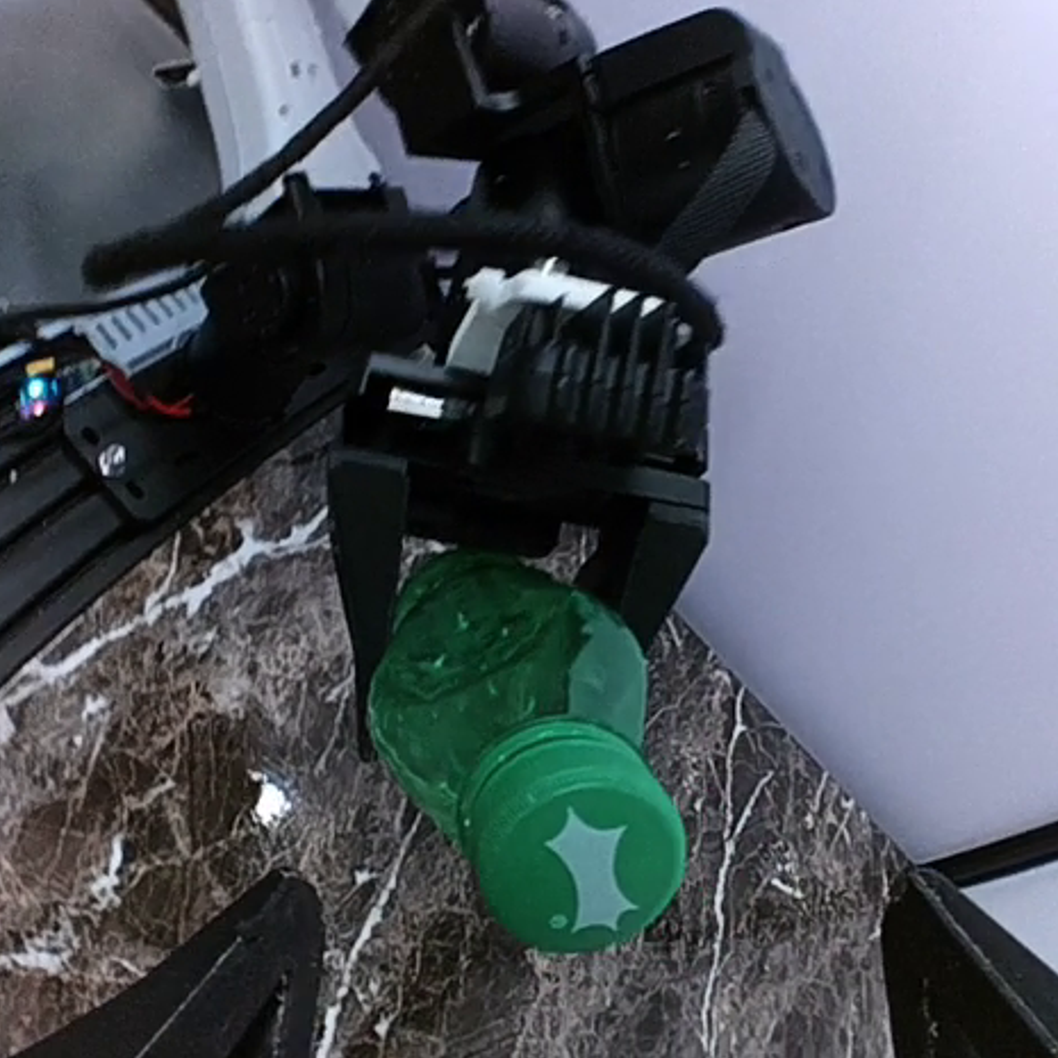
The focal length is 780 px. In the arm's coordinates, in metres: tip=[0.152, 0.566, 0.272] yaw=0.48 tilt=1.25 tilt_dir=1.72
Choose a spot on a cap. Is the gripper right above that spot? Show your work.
Cap: at (576, 838)
Where the gripper would land: (607, 920)
Error right in the picture ≈ -0.010 m
Error up in the picture ≈ 0.010 m
Picture right, in the arm's axes = (cos(yaw), sin(yaw)) = (cos(0.48), sin(0.48)) = (0.887, 0.462)
Picture up, in the arm's axes = (-sin(yaw), cos(yaw)) = (-0.462, 0.887)
Move = error right × picture right + error up × picture up = -0.010 × (0.887, 0.462) + 0.010 × (-0.462, 0.887) = (-0.013, 0.004) m
New position = tip + move = (0.152, 0.566) + (-0.013, 0.004) = (0.139, 0.570) m
Distance to move = √((-0.013)² + 0.004²) = 0.014 m
Lined up (within 0.02 m)? 0.014 < 0.02, so yes
